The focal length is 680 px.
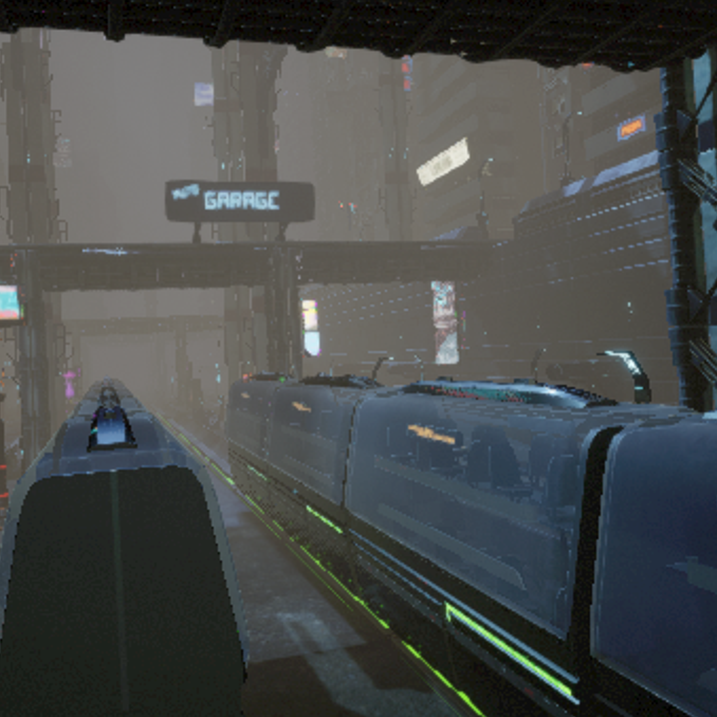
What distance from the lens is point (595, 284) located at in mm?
33946

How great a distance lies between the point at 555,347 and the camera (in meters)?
37.0

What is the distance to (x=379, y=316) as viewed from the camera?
58.5 metres

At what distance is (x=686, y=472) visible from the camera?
875 cm

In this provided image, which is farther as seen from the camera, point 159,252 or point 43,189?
point 43,189

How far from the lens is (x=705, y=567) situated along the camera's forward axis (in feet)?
23.5

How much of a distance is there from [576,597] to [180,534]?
193 inches

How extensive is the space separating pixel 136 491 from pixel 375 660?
10.0 meters

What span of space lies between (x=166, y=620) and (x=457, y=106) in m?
66.8

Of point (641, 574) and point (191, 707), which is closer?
point (191, 707)

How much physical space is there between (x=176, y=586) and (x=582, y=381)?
2719cm

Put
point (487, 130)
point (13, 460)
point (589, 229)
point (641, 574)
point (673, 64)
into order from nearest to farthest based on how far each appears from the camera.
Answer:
point (641, 574)
point (673, 64)
point (589, 229)
point (13, 460)
point (487, 130)

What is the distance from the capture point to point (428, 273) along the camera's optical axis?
40740 millimetres

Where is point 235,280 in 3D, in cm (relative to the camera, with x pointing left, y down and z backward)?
(689, -434, -3653)

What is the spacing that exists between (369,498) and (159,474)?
9.05m

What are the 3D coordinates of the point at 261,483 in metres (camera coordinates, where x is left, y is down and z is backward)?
(3.76, 4.64, -25.10)

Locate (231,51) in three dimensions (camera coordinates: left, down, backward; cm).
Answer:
(1115, -2645, -5693)

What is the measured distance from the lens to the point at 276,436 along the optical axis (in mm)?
23852

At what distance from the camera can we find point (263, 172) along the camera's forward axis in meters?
47.3

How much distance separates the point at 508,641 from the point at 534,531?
162 inches

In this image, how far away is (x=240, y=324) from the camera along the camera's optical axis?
56792 millimetres

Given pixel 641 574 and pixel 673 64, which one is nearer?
pixel 641 574

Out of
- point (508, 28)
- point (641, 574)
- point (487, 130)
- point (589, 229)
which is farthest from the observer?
point (487, 130)
